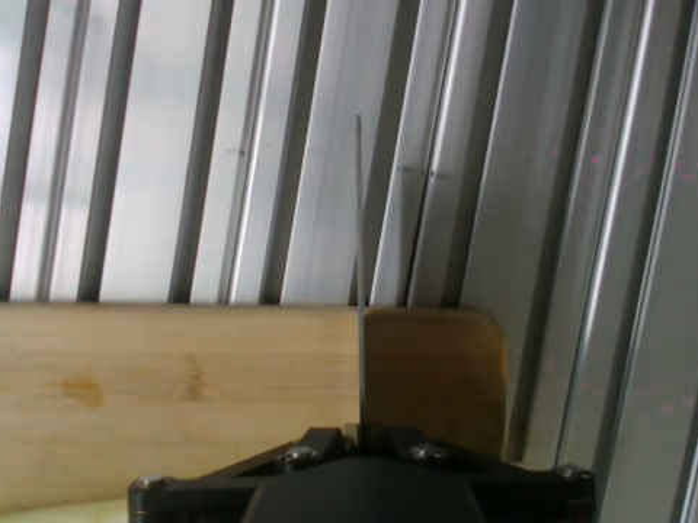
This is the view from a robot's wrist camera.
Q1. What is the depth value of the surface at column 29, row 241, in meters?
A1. 0.295 meters.

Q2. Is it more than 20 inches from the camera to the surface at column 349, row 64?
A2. No.

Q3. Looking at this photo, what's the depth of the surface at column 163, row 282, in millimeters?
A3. 294 millimeters.

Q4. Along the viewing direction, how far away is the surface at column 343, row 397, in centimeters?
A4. 28.2 centimeters.

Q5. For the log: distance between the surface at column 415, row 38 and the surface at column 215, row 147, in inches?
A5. 3.9 inches.

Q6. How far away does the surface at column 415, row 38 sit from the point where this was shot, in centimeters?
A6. 28.1 centimeters.

